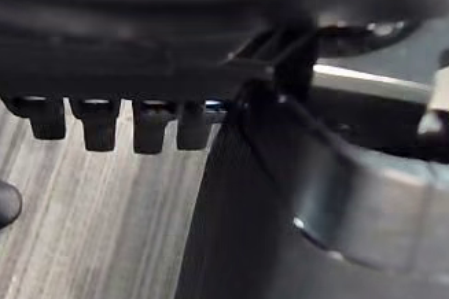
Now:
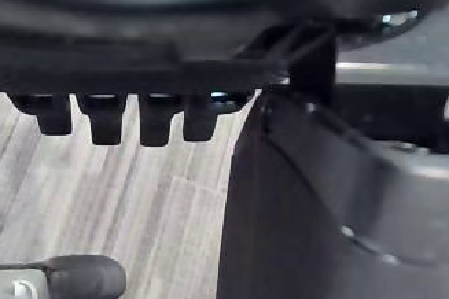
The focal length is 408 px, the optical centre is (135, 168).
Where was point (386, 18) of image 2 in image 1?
moved
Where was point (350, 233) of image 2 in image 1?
moved
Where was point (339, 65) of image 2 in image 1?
moved
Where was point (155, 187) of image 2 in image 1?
hidden
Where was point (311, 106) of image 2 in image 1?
on the gripper
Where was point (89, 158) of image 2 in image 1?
out of view
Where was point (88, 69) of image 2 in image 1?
on the gripper
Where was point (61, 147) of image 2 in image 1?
out of view
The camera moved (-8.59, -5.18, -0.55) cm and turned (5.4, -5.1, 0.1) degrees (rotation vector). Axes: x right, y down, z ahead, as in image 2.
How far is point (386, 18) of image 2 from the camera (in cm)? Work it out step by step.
Match in image 1: it moved, so can't triangulate
Depth by eye ≈ 5.3 cm
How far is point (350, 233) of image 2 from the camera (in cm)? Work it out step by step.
Match in image 1: it moved, so can't triangulate
Depth by eye ≈ 4.5 cm
